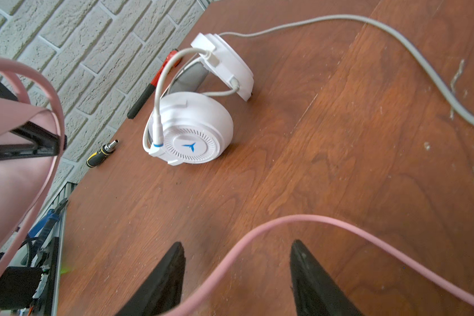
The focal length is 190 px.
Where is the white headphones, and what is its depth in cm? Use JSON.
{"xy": [188, 130], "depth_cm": 20.2}
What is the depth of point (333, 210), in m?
0.16
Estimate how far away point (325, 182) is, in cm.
16.9
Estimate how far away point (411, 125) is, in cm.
15.1
